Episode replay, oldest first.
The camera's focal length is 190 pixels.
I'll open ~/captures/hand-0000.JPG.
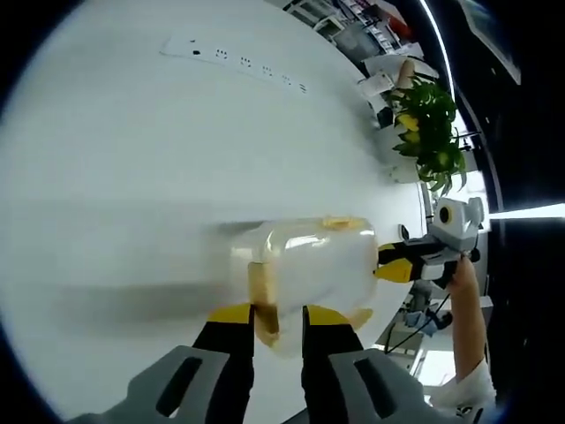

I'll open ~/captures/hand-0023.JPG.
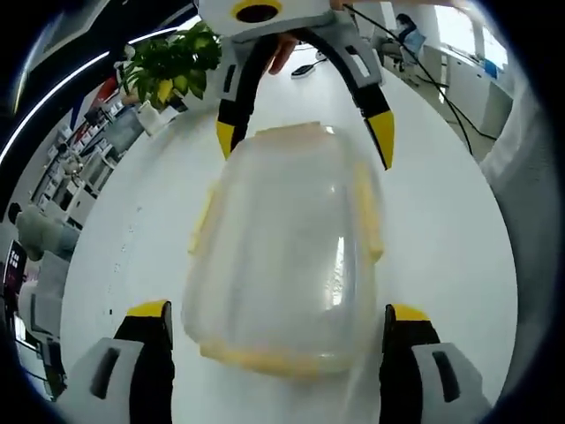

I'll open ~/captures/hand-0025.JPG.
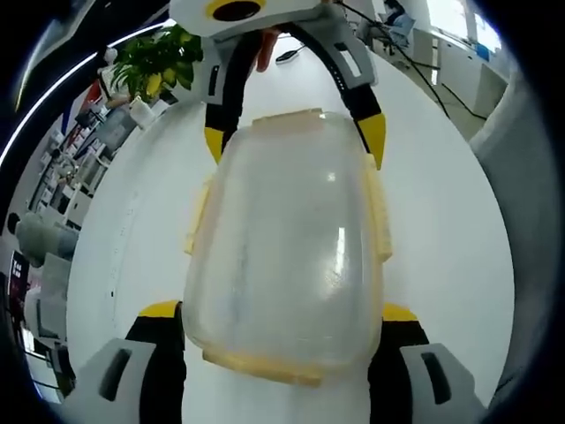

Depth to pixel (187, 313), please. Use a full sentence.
The camera sees pixel (187, 313) at a depth of 8.7 centimeters.
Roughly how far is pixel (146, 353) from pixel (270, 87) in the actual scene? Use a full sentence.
Going straight from pixel (146, 353) to pixel (270, 87) covers 45.7 centimeters.
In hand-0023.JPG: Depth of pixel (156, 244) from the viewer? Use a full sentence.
The distance between the camera and pixel (156, 244) comes out to 23.6 centimeters.
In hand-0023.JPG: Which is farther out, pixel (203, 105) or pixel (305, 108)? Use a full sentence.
Of pixel (203, 105) and pixel (305, 108), the camera is farther from pixel (203, 105).
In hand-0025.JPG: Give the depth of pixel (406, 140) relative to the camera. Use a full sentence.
Measured from the camera, pixel (406, 140) is 17.9 centimeters away.
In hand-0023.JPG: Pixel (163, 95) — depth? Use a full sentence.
Relative to the camera, pixel (163, 95) sits at a depth of 29.8 centimeters.
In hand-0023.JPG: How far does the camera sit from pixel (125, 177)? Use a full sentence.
The z-distance from the camera to pixel (125, 177) is 46.5 centimeters.
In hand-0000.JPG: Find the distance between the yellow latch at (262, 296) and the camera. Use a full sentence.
The yellow latch at (262, 296) lies at roughly 10.2 centimeters from the camera.
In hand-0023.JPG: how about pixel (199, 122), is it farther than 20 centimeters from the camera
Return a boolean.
true
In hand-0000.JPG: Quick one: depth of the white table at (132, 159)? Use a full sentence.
The distance between the camera and the white table at (132, 159) comes out to 12.2 centimeters.
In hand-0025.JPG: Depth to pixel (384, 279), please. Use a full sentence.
Pixel (384, 279) is at a depth of 12.9 centimeters.
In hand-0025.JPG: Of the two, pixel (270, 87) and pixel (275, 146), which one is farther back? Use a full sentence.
Given pixel (270, 87) and pixel (275, 146), the farther one from the lens is pixel (270, 87).
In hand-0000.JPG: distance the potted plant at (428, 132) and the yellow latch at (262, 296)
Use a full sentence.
The actual distance between the potted plant at (428, 132) and the yellow latch at (262, 296) is close to 53.7 centimeters.
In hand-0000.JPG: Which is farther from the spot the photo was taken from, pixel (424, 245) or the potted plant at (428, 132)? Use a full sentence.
Of pixel (424, 245) and the potted plant at (428, 132), the one sitting further away is the potted plant at (428, 132).
